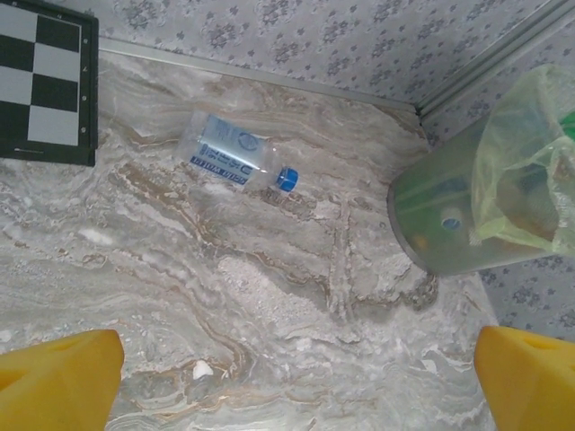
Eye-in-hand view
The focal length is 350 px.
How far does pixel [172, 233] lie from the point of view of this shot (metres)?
0.412 m
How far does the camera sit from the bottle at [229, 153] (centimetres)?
42.9 cm
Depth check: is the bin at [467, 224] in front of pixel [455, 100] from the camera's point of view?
yes
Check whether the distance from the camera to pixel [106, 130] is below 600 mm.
yes
